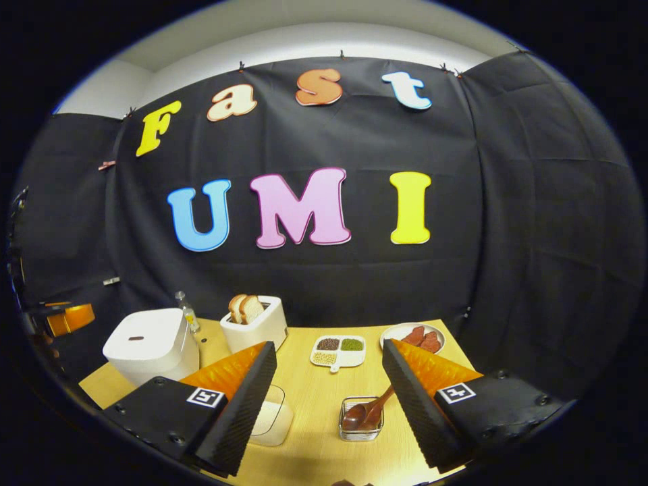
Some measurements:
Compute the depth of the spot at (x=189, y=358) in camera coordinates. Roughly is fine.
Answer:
Roughly 41 cm
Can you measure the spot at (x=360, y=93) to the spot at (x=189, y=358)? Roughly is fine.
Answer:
Roughly 121 cm
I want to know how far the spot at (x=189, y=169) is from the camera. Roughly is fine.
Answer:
Roughly 73 cm
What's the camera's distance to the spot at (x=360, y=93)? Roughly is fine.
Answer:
Roughly 70 cm
